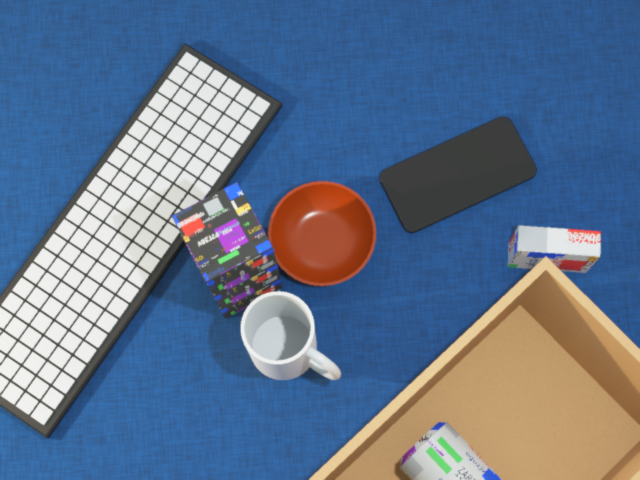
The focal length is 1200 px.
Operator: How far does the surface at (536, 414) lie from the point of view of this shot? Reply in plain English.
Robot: The z-distance from the camera to the surface at (536, 414) is 1.23 meters.
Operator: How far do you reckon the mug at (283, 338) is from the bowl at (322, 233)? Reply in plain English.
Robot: Straight-line distance, the mug at (283, 338) to the bowl at (322, 233): 0.12 meters.
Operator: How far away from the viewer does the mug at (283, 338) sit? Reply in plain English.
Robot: The mug at (283, 338) has a depth from the camera of 1.26 meters.
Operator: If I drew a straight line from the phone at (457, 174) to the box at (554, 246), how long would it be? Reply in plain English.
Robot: In the real scene, the phone at (457, 174) and the box at (554, 246) are separated by 0.15 meters, point to point.
